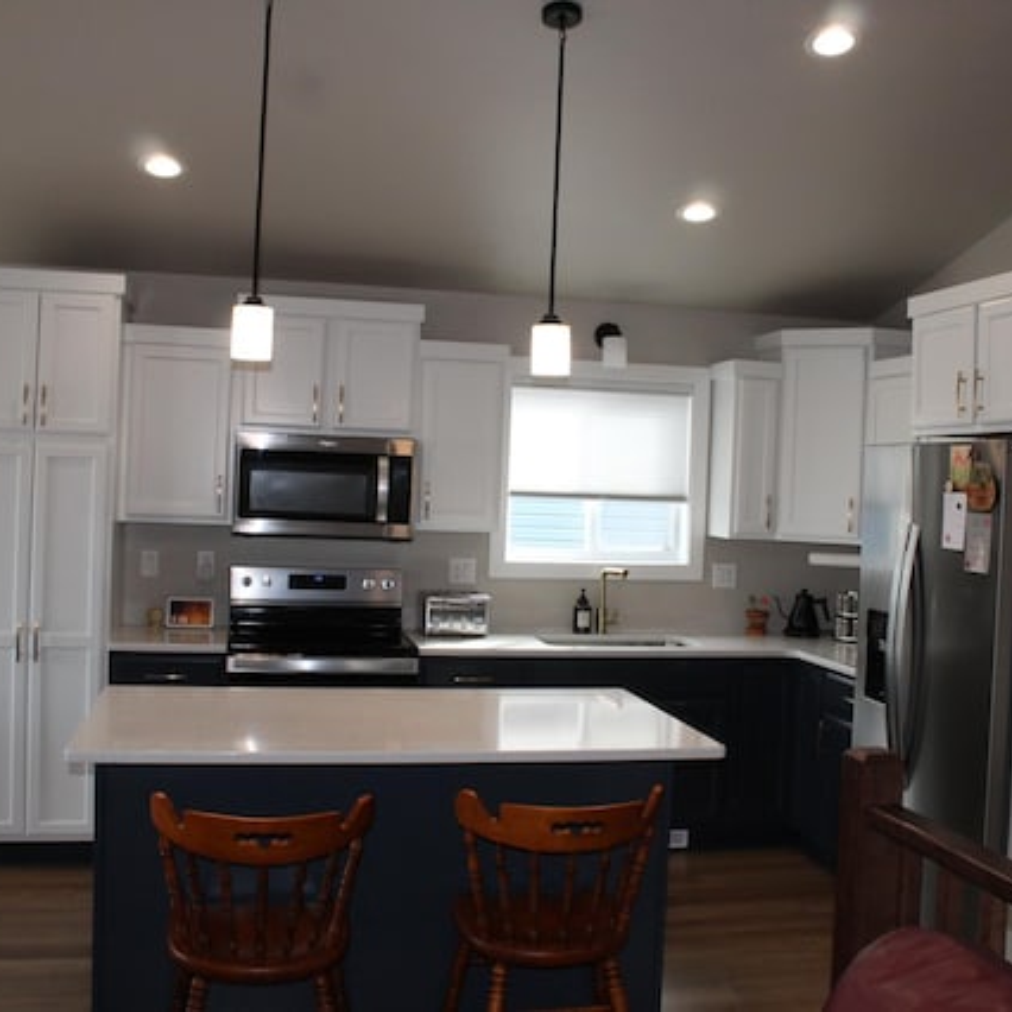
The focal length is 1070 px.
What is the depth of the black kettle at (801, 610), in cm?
524.2
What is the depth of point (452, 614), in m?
4.754
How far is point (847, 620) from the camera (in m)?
5.094
